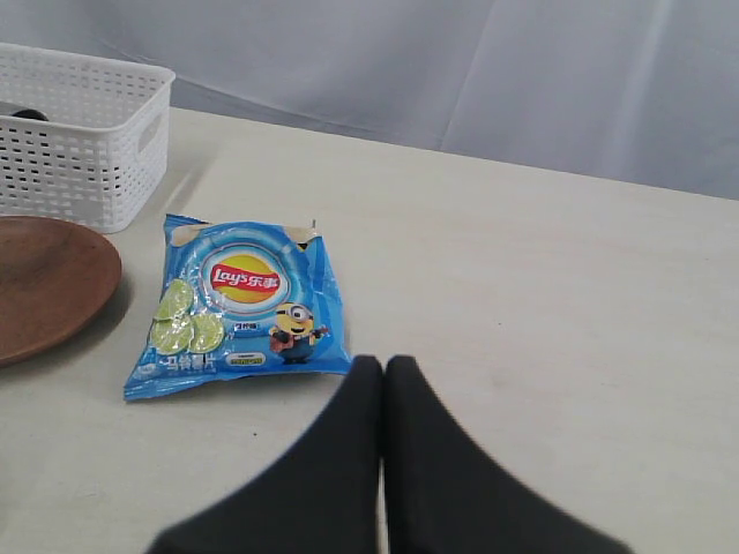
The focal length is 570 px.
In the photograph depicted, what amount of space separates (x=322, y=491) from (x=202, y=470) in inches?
10.20

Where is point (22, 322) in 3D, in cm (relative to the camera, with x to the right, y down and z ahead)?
(-21.2, 4.3, 35.3)

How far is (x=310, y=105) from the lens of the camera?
73.9cm

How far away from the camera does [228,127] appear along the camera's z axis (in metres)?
0.652

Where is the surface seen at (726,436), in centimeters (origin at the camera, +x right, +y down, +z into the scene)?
(23.4, 12.0, 37.5)

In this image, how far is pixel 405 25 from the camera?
67.8 centimetres

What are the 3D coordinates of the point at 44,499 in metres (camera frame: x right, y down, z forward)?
(-0.154, 0.117, 0.273)

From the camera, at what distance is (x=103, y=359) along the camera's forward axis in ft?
1.144

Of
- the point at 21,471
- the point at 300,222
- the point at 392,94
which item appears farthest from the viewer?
the point at 392,94

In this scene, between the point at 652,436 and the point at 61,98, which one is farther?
the point at 61,98

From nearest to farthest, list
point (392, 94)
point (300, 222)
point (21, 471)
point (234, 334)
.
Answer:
1. point (21, 471)
2. point (234, 334)
3. point (300, 222)
4. point (392, 94)

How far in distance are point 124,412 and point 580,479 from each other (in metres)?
0.261

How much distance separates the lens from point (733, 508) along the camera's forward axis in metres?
0.329

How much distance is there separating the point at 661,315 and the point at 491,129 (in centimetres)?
35.6

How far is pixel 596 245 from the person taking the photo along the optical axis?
55.7 centimetres

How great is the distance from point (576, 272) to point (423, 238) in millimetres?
140

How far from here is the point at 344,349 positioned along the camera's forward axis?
354 mm

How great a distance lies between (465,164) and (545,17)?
0.632 ft

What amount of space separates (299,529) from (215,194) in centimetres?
49.5

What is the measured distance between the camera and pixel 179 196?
513 millimetres

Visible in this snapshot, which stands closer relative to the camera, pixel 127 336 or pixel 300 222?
pixel 127 336

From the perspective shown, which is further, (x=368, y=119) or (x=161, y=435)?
(x=368, y=119)

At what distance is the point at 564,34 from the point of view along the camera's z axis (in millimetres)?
678
